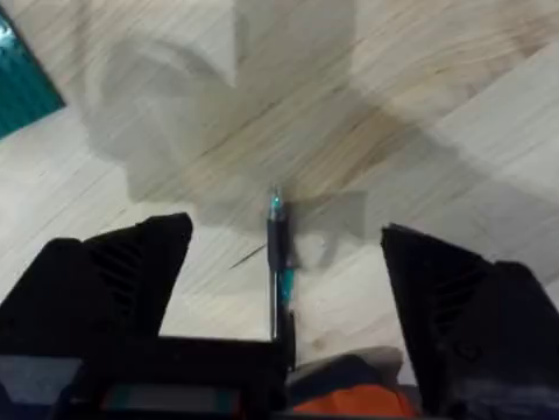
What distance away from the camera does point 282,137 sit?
0.225 metres

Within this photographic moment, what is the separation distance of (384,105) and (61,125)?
167mm

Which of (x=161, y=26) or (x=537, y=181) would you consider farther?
(x=537, y=181)

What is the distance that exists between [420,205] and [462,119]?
0.052 metres

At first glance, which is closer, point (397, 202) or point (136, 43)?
point (136, 43)

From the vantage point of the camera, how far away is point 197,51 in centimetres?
20.4

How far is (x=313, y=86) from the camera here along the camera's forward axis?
0.698 feet

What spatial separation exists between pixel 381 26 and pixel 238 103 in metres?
0.078

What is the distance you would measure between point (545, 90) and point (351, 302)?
16.2cm

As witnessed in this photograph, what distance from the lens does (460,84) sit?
213 millimetres

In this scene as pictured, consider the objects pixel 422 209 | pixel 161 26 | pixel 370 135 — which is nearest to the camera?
pixel 161 26

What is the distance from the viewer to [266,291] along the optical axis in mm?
271

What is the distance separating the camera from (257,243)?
25.5 cm

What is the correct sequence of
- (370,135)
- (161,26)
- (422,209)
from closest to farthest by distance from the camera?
(161,26) < (370,135) < (422,209)

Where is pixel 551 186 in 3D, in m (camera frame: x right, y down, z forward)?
(0.154, -0.014, 0.240)

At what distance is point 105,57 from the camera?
0.672 ft

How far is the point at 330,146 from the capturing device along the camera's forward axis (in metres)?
0.227

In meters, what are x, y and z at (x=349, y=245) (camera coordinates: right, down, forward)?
(0.042, 0.021, 0.257)

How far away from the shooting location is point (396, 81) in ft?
0.697

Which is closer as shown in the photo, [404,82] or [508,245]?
[404,82]

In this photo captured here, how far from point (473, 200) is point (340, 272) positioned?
8.8cm

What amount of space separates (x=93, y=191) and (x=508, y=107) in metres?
0.227

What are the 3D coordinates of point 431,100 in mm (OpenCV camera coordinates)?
(78, -56, 217)
